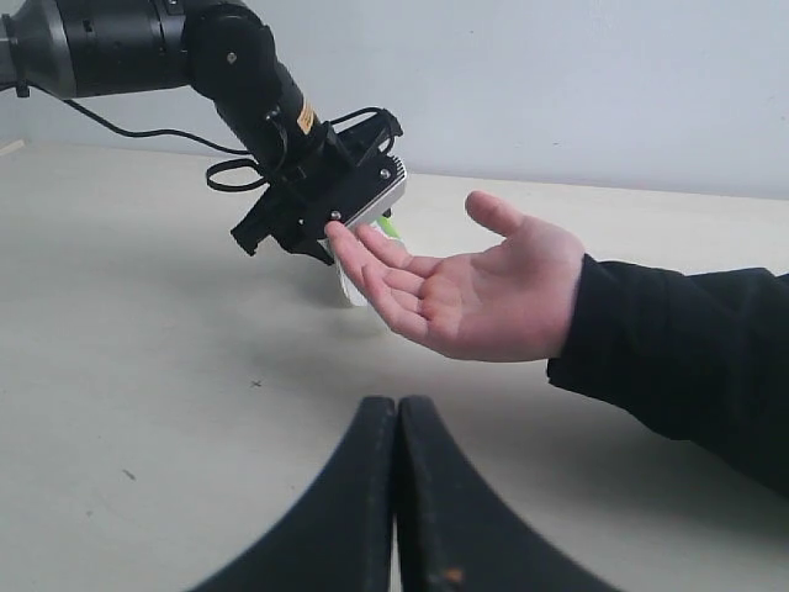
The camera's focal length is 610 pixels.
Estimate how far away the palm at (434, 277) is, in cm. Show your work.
True span ≈ 13.3 cm
Endpoints: (349, 277), (576, 277)
Apparent span = 576 - 349 = 227 px
Depth = focal length × true span / apparent span = 610 × 13.3 / 227 = 35.7 cm
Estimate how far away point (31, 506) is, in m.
0.406
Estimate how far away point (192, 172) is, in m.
0.837
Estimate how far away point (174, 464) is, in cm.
42.4
